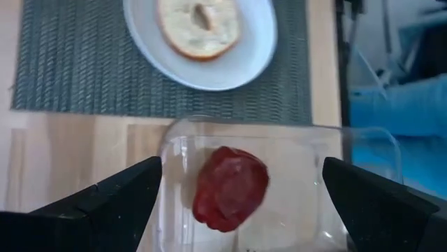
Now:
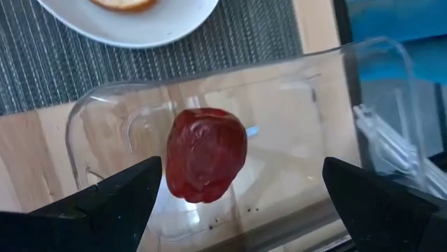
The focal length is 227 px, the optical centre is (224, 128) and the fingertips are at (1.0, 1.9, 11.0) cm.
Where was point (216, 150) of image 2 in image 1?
[248, 185]
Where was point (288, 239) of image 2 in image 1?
out of view
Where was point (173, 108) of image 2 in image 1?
[211, 142]
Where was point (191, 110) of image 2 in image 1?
[228, 147]
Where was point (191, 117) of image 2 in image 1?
[231, 153]
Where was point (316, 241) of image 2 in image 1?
out of view
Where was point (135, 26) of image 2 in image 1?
[195, 71]
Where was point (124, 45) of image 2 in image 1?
[185, 83]
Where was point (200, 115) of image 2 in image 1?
[237, 153]
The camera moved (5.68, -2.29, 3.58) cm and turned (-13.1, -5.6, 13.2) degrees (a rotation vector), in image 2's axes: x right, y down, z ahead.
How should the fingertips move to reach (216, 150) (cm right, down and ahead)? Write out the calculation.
Same point in image 1: (248, 185)
Lens distortion: small
Corrected for the turn = (248, 185) rotated by (13.1, 5.6, -13.2) degrees = (276, 123)
Shift in x = 276 - 216 = 60 px
Pixels from centre = 276 - 224 = 52 px
Depth = (focal length * move right - pixels from centre * move ahead) / shift = (227 * 5.68 - 52 * 3.58) / 60 = (1289.36 - 186.16) / 60 = 1103.2 / 60 = 18.4 cm
Right of the camera = (x - centre x) * depth / focal length = (216 - 224) * 18.4 / 227 = -0.6 cm
Down from the camera = (y - centre y) * depth / focal length = (150 - 128) * 18.4 / 227 = 1.8 cm
Offset = (right, down, depth) - fingertips = (-0.6, 1.8, 18.4) - (1.0, 1.9, 11.0) = (-1.6, -0.1, 7.4) cm
Is that point where the fingertips would close? no
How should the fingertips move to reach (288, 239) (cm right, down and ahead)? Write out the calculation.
Same point in image 1: out of view, so can't triangulate
Estimated depth ~ 27.0 cm
Right of the camera ~ 7.7 cm
Down from the camera ~ 13.4 cm
Offset = (right, down, depth) - fingertips = (7.7, 13.4, 27.0) - (1.0, 1.9, 11.0) = (6.7, 11.5, 16.0) cm
Is that point where the fingertips would close? no
